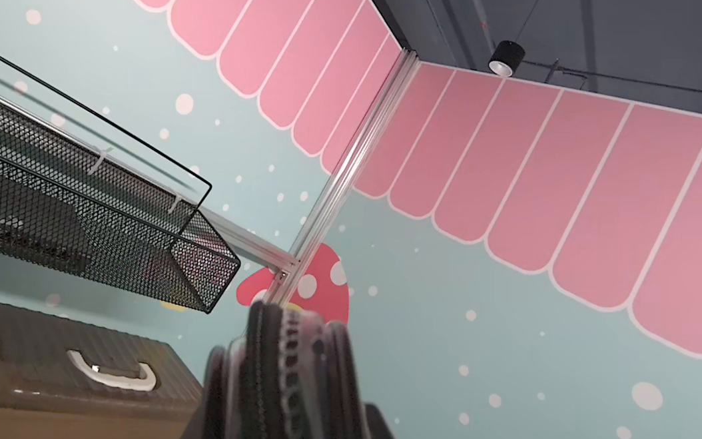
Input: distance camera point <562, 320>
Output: 733mm.
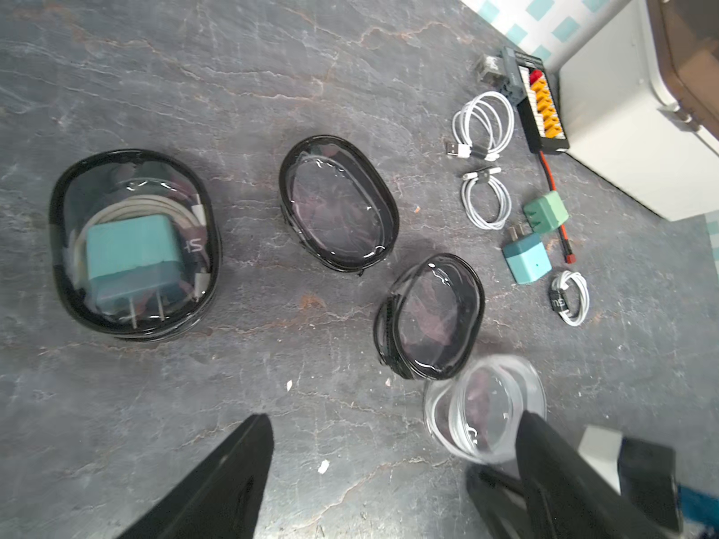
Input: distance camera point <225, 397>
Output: 214mm.
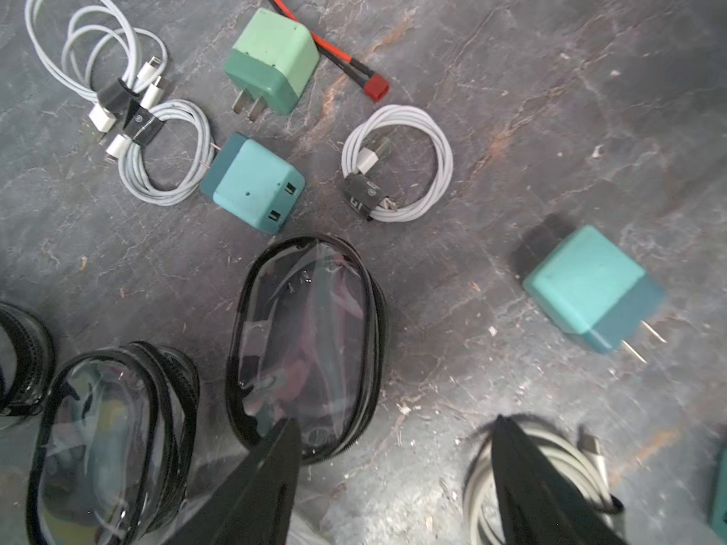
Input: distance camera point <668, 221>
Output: 152mm.
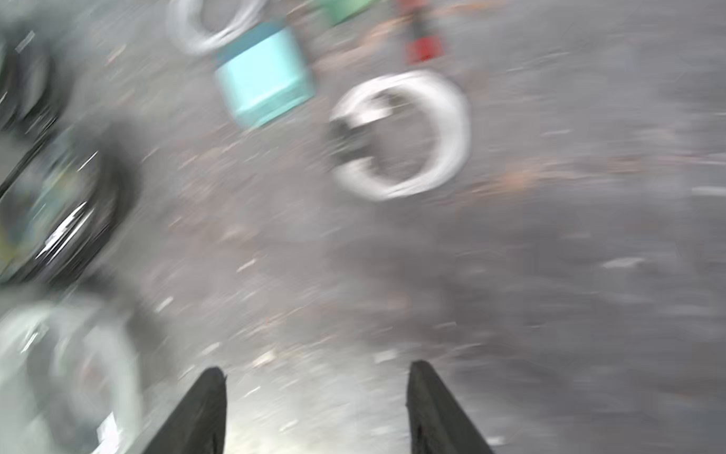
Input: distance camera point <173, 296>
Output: 205mm.
